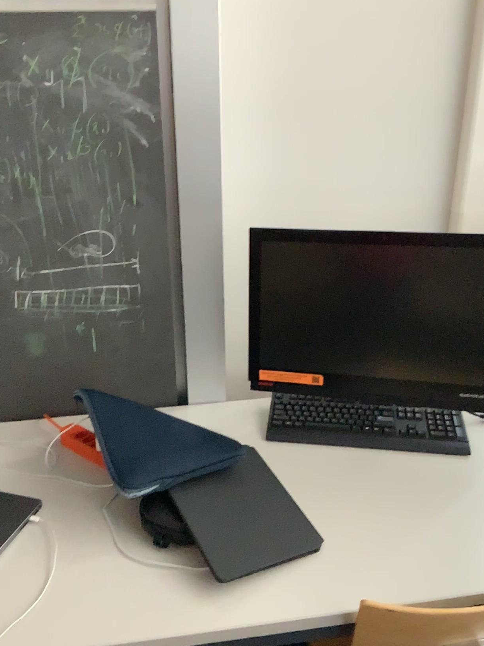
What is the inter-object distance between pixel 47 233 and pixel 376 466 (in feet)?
2.90

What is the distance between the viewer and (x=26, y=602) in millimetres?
1027

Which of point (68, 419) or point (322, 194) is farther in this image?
point (322, 194)

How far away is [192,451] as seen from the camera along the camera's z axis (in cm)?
121

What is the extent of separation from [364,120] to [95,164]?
2.38 feet

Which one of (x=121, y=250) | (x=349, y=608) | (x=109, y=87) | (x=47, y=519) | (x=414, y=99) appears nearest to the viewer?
(x=349, y=608)

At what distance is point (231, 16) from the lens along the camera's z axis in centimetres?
151

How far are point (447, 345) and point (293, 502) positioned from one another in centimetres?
48

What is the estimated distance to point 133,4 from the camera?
127 cm

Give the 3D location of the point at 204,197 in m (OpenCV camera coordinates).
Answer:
(-0.08, -0.28, 1.43)

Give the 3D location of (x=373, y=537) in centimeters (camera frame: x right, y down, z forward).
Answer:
(24, 39, 116)

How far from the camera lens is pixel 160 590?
105cm

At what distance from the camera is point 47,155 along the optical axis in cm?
134

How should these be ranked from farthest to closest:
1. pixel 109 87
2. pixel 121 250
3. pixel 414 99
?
pixel 414 99 > pixel 121 250 > pixel 109 87

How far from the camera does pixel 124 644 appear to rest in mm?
967

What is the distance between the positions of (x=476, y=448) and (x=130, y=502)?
0.76 meters

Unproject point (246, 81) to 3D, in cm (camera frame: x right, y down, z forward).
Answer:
(1, -60, 157)

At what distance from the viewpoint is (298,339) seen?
1461mm

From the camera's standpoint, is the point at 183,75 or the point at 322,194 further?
the point at 322,194

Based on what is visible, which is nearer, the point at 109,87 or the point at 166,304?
the point at 109,87

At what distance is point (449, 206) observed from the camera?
5.80 ft

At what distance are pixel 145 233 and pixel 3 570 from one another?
2.46 feet

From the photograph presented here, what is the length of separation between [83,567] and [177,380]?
591mm
